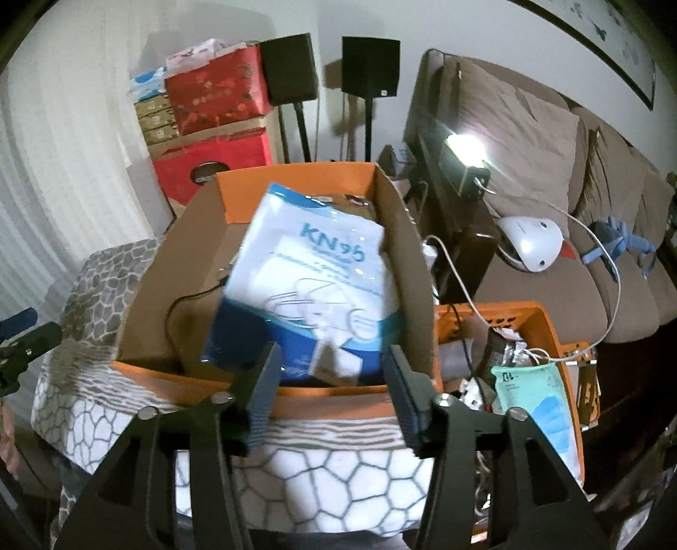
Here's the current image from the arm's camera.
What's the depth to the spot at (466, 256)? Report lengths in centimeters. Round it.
43 cm
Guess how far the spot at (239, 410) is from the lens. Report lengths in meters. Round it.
0.07 m
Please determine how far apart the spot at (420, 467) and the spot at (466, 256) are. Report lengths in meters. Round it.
0.37 m
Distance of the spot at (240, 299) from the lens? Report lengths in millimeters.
184 mm
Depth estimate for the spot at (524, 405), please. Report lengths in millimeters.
231 mm
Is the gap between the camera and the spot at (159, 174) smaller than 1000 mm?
Yep
